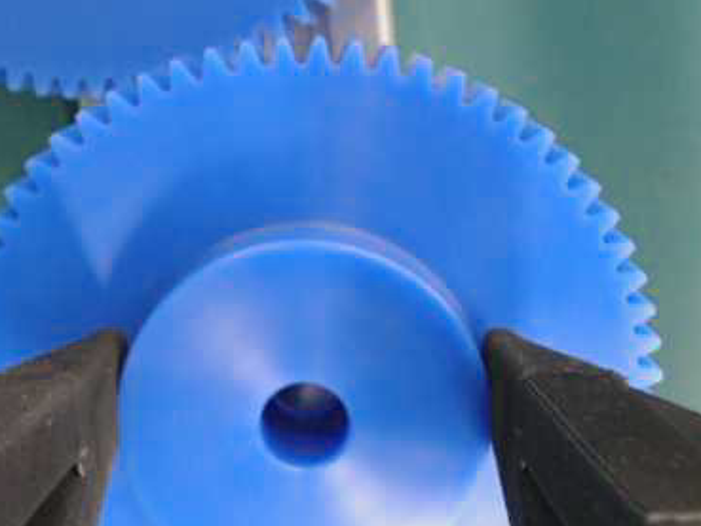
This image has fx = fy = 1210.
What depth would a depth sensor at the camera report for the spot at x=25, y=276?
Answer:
about 0.160 m
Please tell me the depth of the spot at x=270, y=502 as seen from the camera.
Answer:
about 0.155 m
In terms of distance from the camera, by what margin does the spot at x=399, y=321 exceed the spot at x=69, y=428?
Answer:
about 0.021 m
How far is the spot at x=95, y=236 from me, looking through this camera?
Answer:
about 0.159 m
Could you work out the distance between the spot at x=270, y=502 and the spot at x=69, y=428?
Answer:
about 0.037 m
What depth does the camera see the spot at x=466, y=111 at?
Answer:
about 0.155 m
